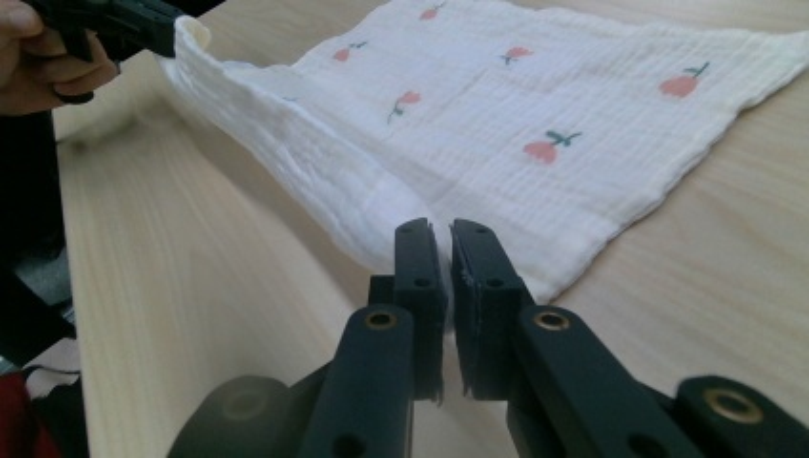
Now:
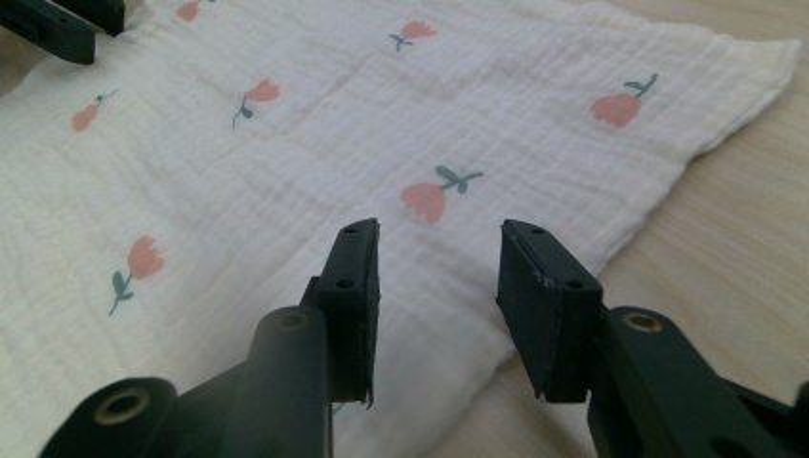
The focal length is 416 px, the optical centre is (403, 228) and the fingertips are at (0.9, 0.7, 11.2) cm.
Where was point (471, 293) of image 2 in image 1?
[583, 201]
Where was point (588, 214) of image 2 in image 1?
[665, 148]
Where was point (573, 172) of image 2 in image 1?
[649, 126]
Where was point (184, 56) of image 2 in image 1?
[343, 83]
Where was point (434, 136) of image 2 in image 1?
[541, 114]
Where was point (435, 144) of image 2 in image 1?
[543, 119]
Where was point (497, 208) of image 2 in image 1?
[594, 153]
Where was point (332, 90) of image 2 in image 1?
[461, 93]
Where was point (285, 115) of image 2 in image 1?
[428, 111]
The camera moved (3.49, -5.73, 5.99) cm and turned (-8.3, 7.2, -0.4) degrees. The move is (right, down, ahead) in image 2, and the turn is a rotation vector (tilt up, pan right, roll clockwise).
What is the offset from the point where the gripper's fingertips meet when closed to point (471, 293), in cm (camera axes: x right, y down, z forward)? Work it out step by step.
Match in image 1: (583, 201)
Lens distortion: small
With the camera's turn undone = (583, 201) rotated by (8.3, -7.2, 0.4) degrees = (527, 143)
Shift in y = 143 − 293 = -150 px
Pixels from centre = 143 − 228 = -85 px
Depth = (focal length × move down − pixels from centre × move ahead) / shift = (416 × (-5.73) − (-85) × 5.99) / (-150) = (-2383.68 − (-509.15)) / (-150) = -1874.53 / (-150) = 12.5 cm
Right of the camera = (x − centre x) × depth / focal length = (471 − 403) × 12.5 / 416 = 2.0 cm
Down from the camera = (y − centre y) × depth / focal length = (293 − 228) × 12.5 / 416 = 2.0 cm
Offset = (right, down, depth) − fingertips = (2.0, 2.0, 12.5) − (0.9, 0.7, 11.2) = (1.1, 1.3, 1.3) cm
Would closing now pinch that exact spot? maybe
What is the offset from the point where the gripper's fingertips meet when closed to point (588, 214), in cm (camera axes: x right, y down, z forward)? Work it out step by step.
Match in image 1: (665, 148)
Lens distortion: small
With the camera's turn undone = (665, 148) rotated by (8.3, -7.2, 0.4) degrees = (606, 93)
Shift in y = 93 − 214 = -121 px
Pixels from centre = 93 − 228 = -135 px
Depth = (focal length × move down − pixels from centre × move ahead) / shift = (416 × (-5.73) − (-135) × 5.99) / (-121) = (-2383.68 − (-808.65)) / (-121) = -1575.03 / (-121) = 13.0 cm
Right of the camera = (x − centre x) × depth / focal length = (588 − 403) × 13.0 / 416 = 5.8 cm
Down from the camera = (y − centre y) × depth / focal length = (214 − 228) × 13.0 / 416 = -0.4 cm
Offset = (right, down, depth) − fingertips = (5.8, -0.4, 13.0) − (0.9, 0.7, 11.2) = (4.9, -1.1, 1.8) cm
Would closing now pinch that exact spot? no
